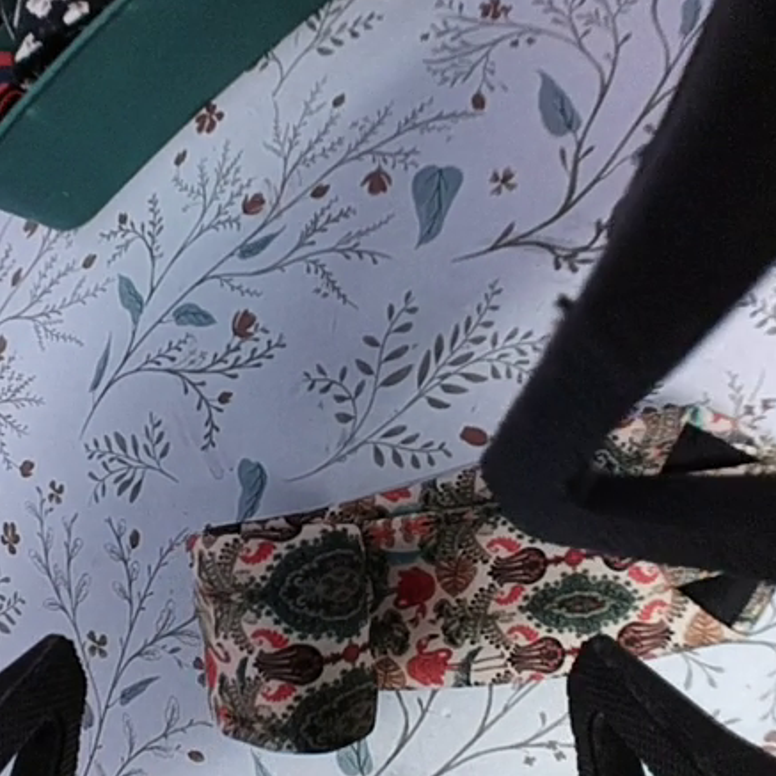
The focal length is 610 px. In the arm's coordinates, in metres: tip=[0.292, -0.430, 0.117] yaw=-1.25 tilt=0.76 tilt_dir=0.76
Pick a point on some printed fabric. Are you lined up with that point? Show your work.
Printed fabric: at (411, 586)
Spot straight below the gripper: (441, 595)
Gap right in the image ~ -0.011 m
Gap up in the image ~ 0.003 m
Image right, in the arm's axes = (cos(yaw), sin(yaw)) = (cos(-1.25), sin(-1.25)) = (0.315, -0.949)
Image up, in the arm's axes = (-sin(yaw), cos(yaw)) = (0.949, 0.315)
Move = gap right * image right + gap up * image up = -0.011 * (0.315, -0.949) + 0.003 * (0.949, 0.315) = (-0.001, 0.011) m
New position = tip + move = (0.292, -0.430) + (-0.001, 0.011) = (0.291, -0.419) m
Distance to move = sqrt((-0.001)**2 + 0.011**2) = 0.011 m
Lined up (within 0.02 m)? 0.011 < 0.02, so yes
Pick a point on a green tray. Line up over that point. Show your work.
Green tray: at (201, 18)
Spot straight below the gripper: (441, 595)
Gap right in the image ~ -0.080 m
Gap up in the image ~ 0.225 m
Image right, in the arm's axes = (cos(yaw), sin(yaw)) = (cos(-1.25), sin(-1.25)) = (0.315, -0.949)
Image up, in the arm's axes = (-sin(yaw), cos(yaw)) = (0.949, 0.315)
Move = gap right * image right + gap up * image up = -0.080 * (0.315, -0.949) + 0.225 * (0.949, 0.315) = (0.188, 0.147) m
New position = tip + move = (0.292, -0.430) + (0.188, 0.147) = (0.480, -0.283) m
Distance to move = sqrt(0.188**2 + 0.147**2) = 0.239 m
Lined up to begin with (within 0.02 m)? 0.239 >= 0.02, so no
